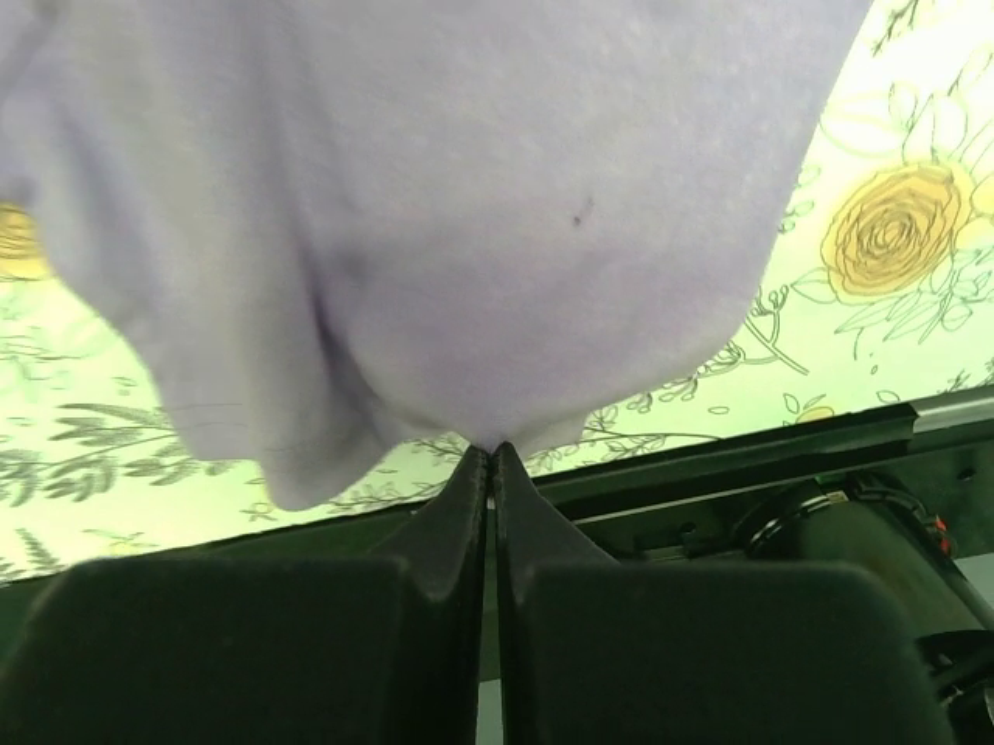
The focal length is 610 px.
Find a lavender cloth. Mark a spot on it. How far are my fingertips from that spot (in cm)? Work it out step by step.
Where the fingertips would meet: pixel (491, 458), depth ~ 14.9 cm
Lavender cloth: pixel (370, 224), depth ~ 14.5 cm
Forward = object depth - fingertip depth = 14.5 - 14.9 = -0.4 cm
Right of the fingertips ~ -2.9 cm
Down from the fingertips ~ -5.6 cm
Distance = sqrt(forward**2 + right**2 + down**2) = sqrt((-0.4)**2 + (-2.9)**2 + (-5.6)**2) = 6.3 cm
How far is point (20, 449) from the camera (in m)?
0.17
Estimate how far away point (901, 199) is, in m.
0.16
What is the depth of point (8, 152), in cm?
12.8
